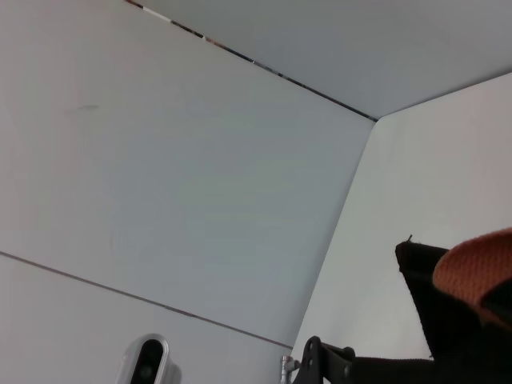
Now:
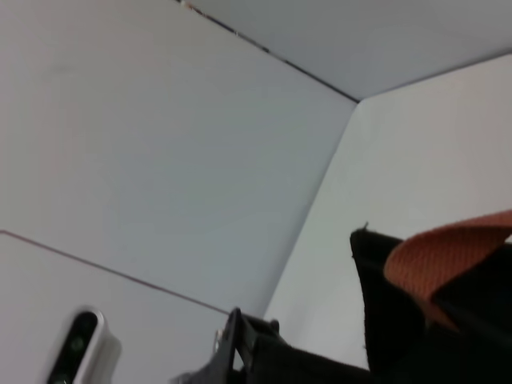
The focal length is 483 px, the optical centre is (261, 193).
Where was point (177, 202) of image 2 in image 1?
[205, 228]
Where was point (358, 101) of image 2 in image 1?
[375, 119]
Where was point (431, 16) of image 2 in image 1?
[442, 37]
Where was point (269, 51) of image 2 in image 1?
[283, 76]
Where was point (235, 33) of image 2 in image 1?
[252, 62]
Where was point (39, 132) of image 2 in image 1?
[73, 169]
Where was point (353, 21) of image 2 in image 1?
[366, 45]
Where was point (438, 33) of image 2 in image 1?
[450, 52]
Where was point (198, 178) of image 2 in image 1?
[224, 203]
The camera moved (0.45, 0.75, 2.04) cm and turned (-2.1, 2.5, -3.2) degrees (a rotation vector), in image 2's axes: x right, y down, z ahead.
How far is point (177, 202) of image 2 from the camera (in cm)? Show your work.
In image 1: (205, 228)
Lens distortion: small
With the camera's turn undone = (205, 228) rotated by (2.1, -2.5, 3.2) degrees = (182, 207)
Shift in x = 182 - 177 = 5 px, too small to triangulate
Estimated depth ≈ 72.7 cm
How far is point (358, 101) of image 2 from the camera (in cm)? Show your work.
In image 1: (375, 119)
Lens distortion: small
With the camera's turn undone = (375, 119) rotated by (2.1, -2.5, 3.2) degrees = (358, 107)
Shift in y = 107 - 101 = 6 px, too small to triangulate
Estimated depth ≈ 79.7 cm
